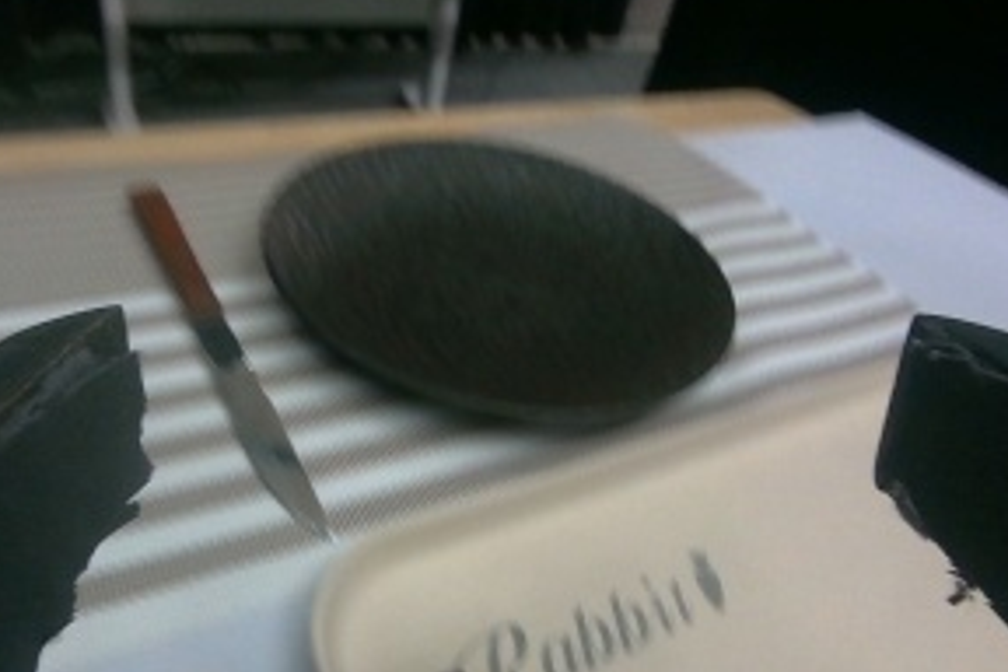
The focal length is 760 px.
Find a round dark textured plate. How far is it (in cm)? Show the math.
Pixel: (505, 285)
Edges: (263, 222), (728, 338)
Apparent size = √((728 - 263)² + (338 - 222)²) = 479 px
Real size ≈ 20.1 cm
Depth = focal length · real size / apparent size = 760 · 20.1 / 479 = 31.9 cm
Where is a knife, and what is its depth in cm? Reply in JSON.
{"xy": [260, 432], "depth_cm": 26.1}
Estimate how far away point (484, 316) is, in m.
0.321
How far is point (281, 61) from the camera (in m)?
2.127
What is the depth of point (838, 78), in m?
1.263
